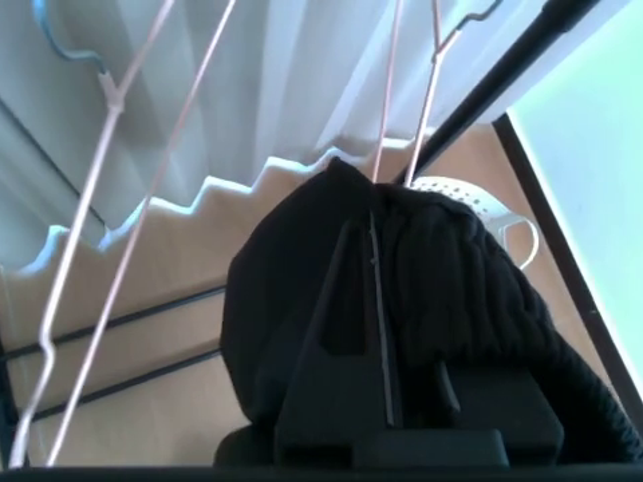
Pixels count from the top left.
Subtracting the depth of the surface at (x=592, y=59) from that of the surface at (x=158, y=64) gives -44.9 cm.
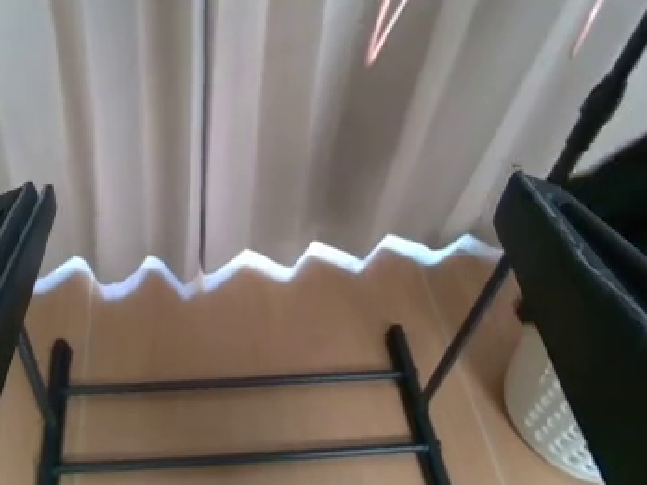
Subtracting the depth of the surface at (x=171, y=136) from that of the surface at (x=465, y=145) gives 22.6 cm.
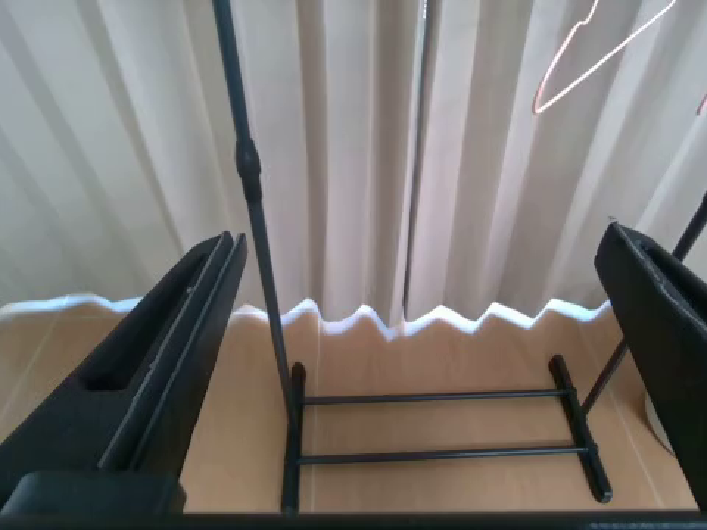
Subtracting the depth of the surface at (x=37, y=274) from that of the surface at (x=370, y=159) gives -28.7 cm.
